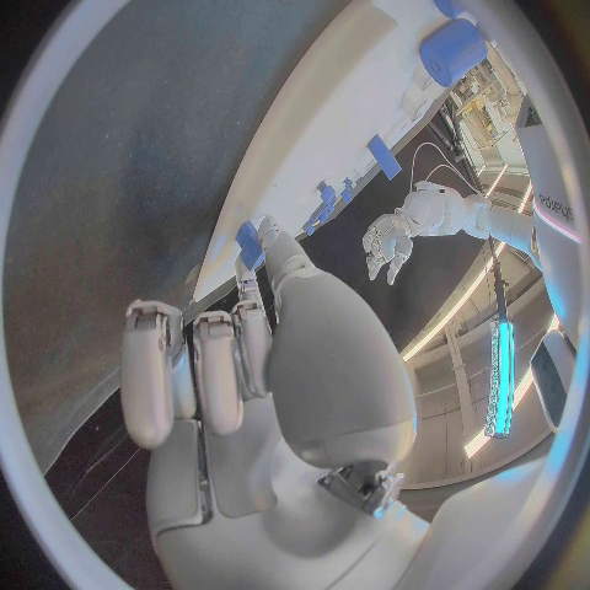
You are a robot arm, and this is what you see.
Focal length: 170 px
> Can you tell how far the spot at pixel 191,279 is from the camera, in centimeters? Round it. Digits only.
12
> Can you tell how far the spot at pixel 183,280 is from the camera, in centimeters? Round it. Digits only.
11
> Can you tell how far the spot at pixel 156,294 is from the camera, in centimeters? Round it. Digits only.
9
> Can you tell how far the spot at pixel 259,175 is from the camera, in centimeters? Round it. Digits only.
7
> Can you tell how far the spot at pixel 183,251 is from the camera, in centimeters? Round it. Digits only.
8
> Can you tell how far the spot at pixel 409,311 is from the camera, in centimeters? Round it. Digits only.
113
